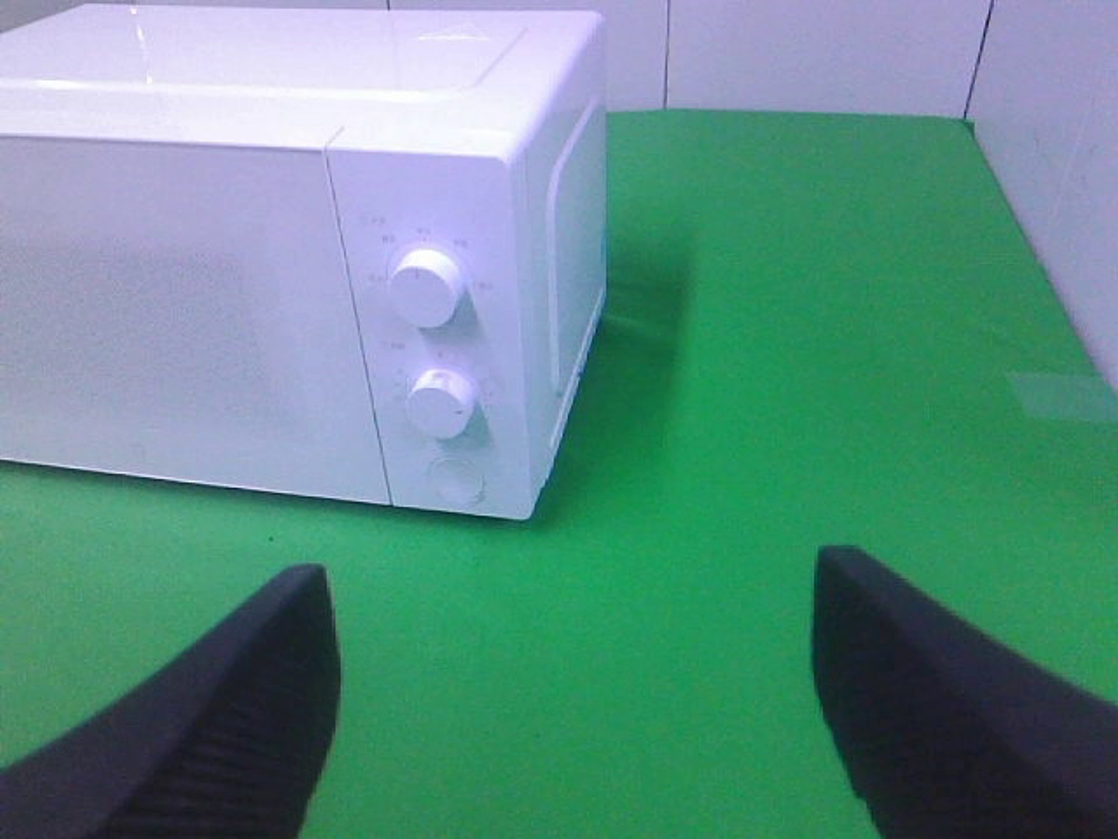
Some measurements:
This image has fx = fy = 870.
Edge to edge, the round button @ (425, 284) spans 3.5 cm.
Along the camera's viewing axis, the round button @ (425, 284) is 43.2 cm out.
